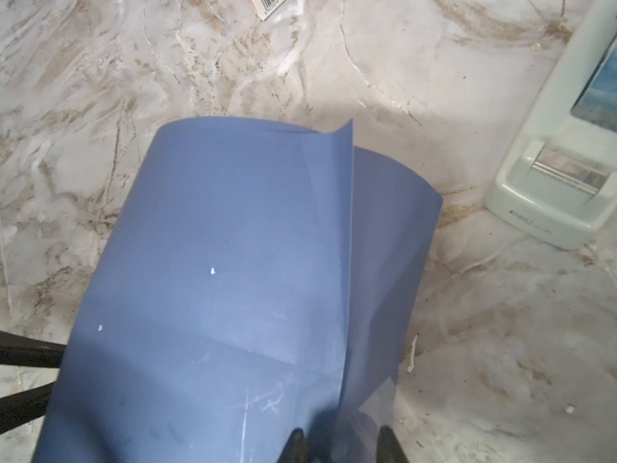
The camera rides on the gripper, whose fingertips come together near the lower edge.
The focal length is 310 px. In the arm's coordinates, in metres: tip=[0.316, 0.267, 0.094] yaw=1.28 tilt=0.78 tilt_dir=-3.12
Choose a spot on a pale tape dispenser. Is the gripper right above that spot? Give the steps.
Pale tape dispenser: pixel (578, 159)
Spot straight below the gripper: (342, 440)
Error right in the image ≈ 0.092 m
Error up in the image ≈ 0.095 m
Image right, in the arm's axes = (cos(yaw), sin(yaw)) = (cos(1.28), sin(1.28)) = (0.287, 0.958)
Image up, in the arm's axes = (-sin(yaw), cos(yaw)) = (-0.958, 0.287)
Move = error right × image right + error up × image up = 0.092 × (0.287, 0.958) + 0.095 × (-0.958, 0.287) = (-0.065, 0.115) m
New position = tip + move = (0.316, 0.267) + (-0.065, 0.115) = (0.251, 0.382) m
Length of the move = √((-0.065)² + 0.115²) = 0.132 m
Lined up (within 0.02 m)? 0.132 ≥ 0.02, so no
